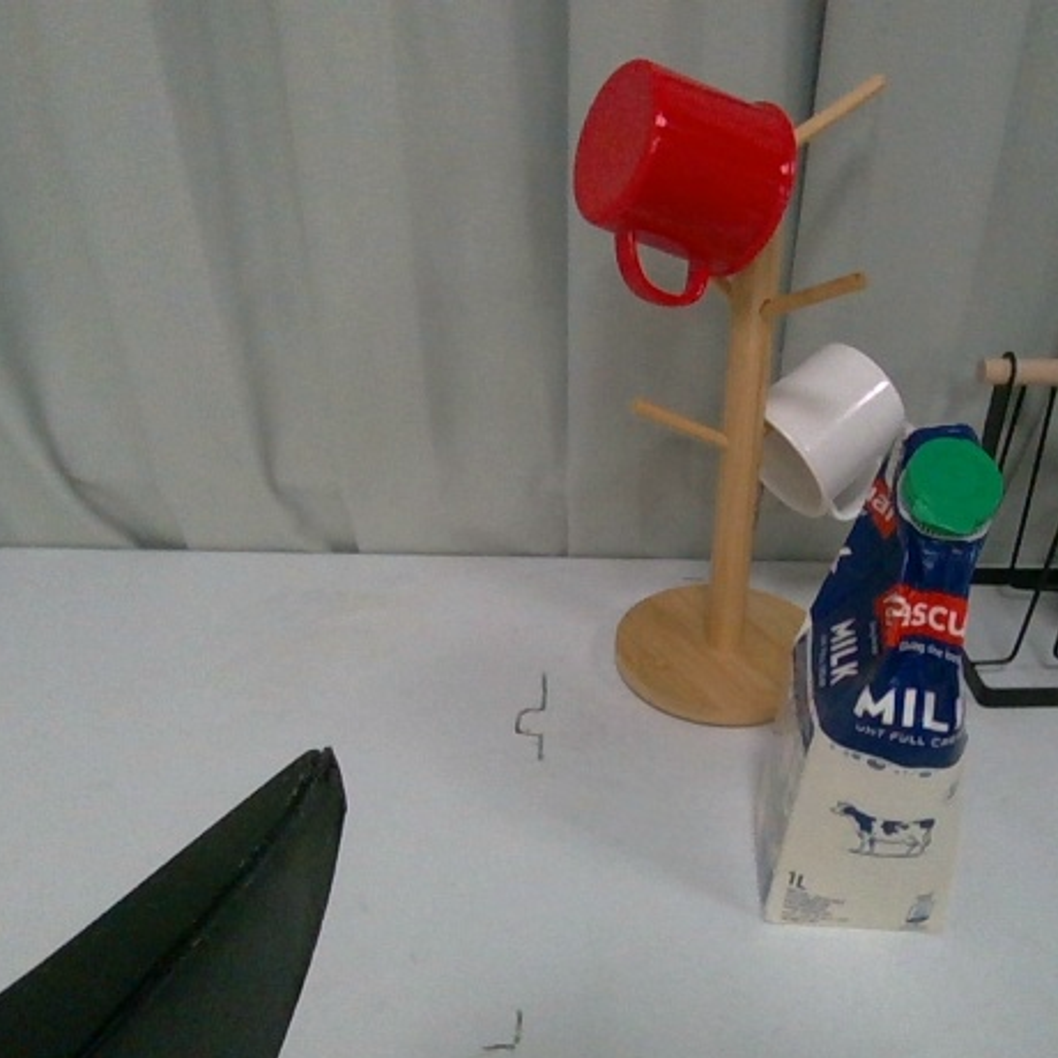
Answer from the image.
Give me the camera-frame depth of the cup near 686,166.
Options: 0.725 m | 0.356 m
0.356 m

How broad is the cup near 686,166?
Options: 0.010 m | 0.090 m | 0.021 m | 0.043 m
0.090 m

